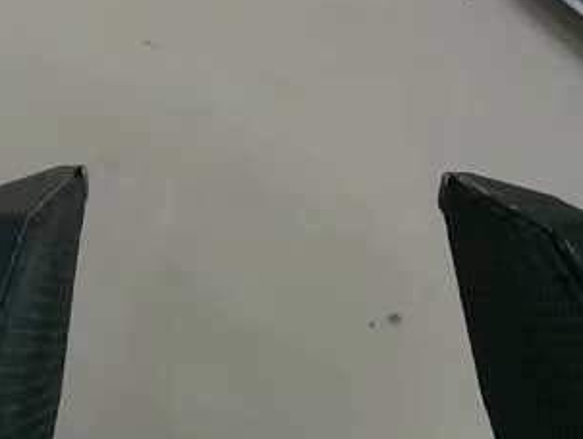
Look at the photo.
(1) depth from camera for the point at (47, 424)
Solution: Roughly 7.7 centimetres
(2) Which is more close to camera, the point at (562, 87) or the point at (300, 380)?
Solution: The point at (300, 380)
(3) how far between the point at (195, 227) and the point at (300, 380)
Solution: Roughly 4.0 centimetres
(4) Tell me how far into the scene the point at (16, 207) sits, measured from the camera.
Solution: Roughly 7.6 centimetres
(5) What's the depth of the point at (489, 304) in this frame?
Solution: Roughly 9.2 centimetres
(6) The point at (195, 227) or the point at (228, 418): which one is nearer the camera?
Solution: The point at (228, 418)
